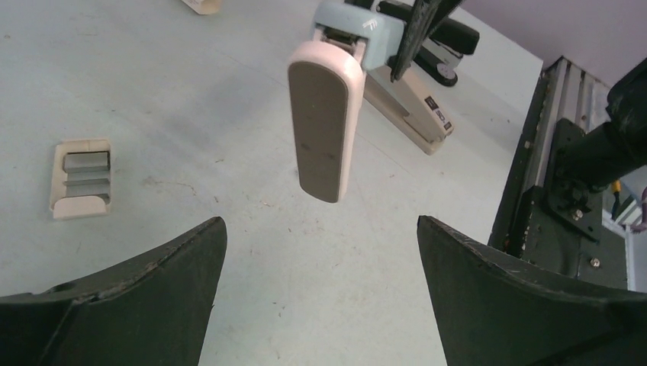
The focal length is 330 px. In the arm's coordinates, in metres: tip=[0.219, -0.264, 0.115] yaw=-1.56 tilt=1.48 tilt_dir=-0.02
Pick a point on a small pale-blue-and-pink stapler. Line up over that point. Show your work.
Small pale-blue-and-pink stapler: at (324, 122)
Spot straight below the gripper: (280, 290)
Error right in the image ≈ -0.009 m (as if seen from straight overhead; perspective puts the point's pixel right of the landing spot)
Error up in the image ≈ 0.028 m
Image right, in the arm's axes = (cos(yaw), sin(yaw)) = (cos(-1.56), sin(-1.56)) = (0.011, -1.000)
Image up, in the arm's axes = (-sin(yaw), cos(yaw)) = (1.000, 0.011)
Move = error right · image right + error up · image up = -0.009 · (0.011, -1.000) + 0.028 · (1.000, 0.011) = (0.028, 0.009) m
New position = tip + move = (0.219, -0.264) + (0.028, 0.009) = (0.247, -0.255) m
Distance to move = √(0.028² + 0.009²) = 0.029 m
Lined up to begin with (within 0.02 m)? 0.029 ≥ 0.02, so no
